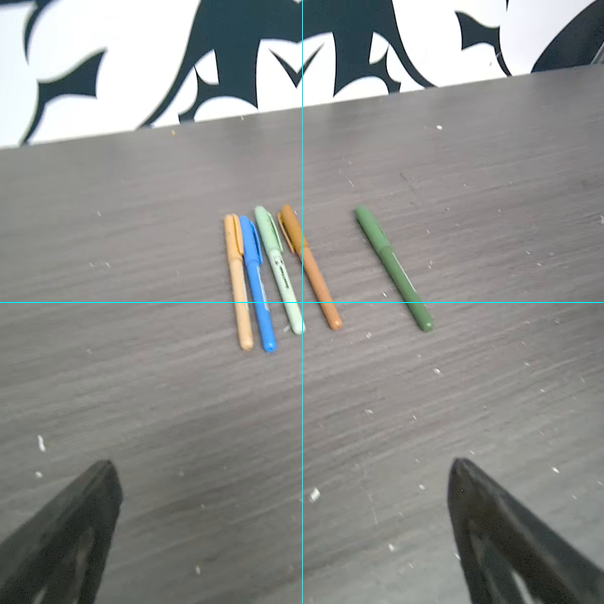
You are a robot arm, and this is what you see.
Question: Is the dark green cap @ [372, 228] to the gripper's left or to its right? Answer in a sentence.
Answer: The answer is right.

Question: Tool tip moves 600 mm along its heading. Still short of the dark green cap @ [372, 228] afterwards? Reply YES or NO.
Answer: NO

